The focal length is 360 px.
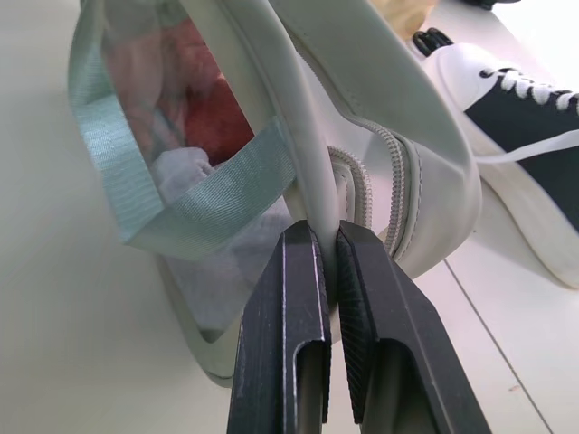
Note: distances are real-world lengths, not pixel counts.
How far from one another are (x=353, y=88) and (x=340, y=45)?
0.65 inches

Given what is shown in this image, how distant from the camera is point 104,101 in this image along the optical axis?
0.529ft

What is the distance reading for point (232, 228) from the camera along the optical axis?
112mm

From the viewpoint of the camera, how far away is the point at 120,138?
0.155 m

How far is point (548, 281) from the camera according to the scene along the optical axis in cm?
31.7

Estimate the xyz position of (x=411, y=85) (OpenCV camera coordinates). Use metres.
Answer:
(0.043, -0.046, 0.125)

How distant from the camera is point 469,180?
0.385 feet

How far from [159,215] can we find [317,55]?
0.265 feet

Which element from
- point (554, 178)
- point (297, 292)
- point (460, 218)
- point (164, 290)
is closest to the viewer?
point (297, 292)

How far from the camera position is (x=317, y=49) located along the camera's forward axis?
13.0 cm

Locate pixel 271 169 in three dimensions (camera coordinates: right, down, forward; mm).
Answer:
(-4, -13, 99)

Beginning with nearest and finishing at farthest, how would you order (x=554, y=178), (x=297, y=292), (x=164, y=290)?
1. (x=297, y=292)
2. (x=164, y=290)
3. (x=554, y=178)

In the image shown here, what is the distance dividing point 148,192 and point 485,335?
0.842 feet

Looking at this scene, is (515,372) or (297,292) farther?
(515,372)

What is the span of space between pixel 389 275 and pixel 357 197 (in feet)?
0.123

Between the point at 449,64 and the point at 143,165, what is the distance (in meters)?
0.322

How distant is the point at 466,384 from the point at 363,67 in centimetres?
10.8

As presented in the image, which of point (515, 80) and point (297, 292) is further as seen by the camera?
point (515, 80)

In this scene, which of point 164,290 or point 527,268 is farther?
point 527,268

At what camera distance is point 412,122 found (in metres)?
0.124

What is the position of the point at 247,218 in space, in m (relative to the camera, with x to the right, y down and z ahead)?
(-0.012, 0.000, 0.109)

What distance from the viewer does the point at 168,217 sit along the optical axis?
11.9cm

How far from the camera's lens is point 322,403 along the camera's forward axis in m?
0.063
